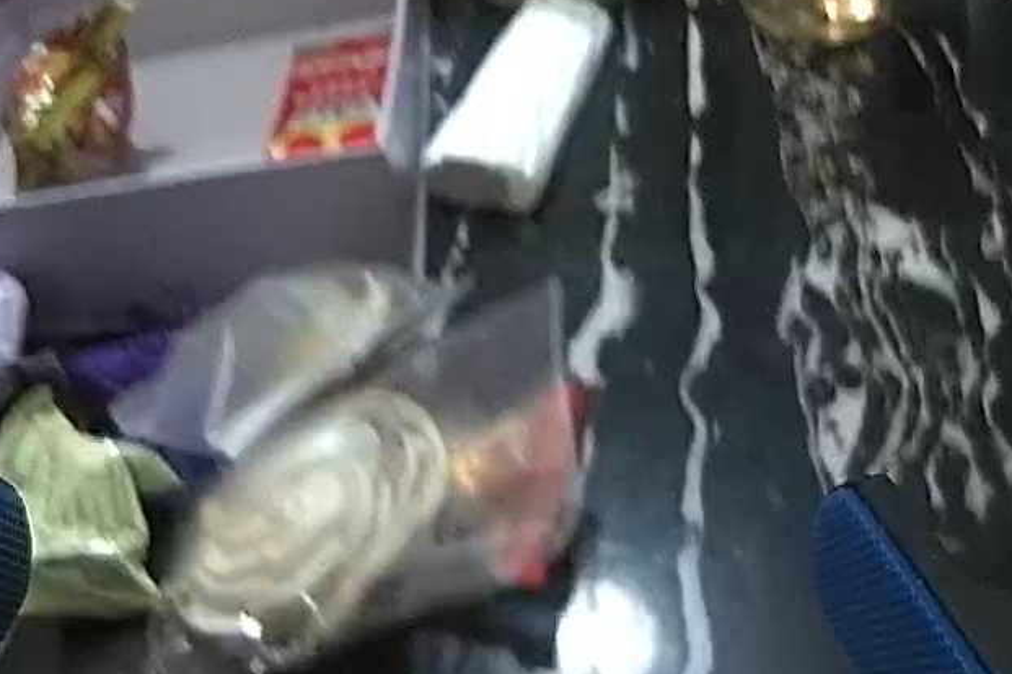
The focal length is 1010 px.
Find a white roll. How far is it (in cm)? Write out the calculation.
Pixel: (519, 98)
Edge pixels: (470, 80), (572, 127)
Span in the image = sqrt((572 - 470)^2 + (127 - 80)^2) = 112 px
Physical span: about 4.5 cm
Depth = focal length * physical span / span in the image = 1010 * 4.5 / 112 = 40.6 cm
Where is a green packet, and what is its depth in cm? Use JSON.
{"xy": [79, 513], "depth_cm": 24.6}
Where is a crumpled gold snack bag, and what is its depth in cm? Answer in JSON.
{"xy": [74, 109], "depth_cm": 37.9}
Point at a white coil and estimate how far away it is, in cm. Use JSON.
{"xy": [356, 481], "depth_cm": 21.5}
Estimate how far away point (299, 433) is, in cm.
23.3
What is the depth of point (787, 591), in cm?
21.6
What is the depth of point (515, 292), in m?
0.325
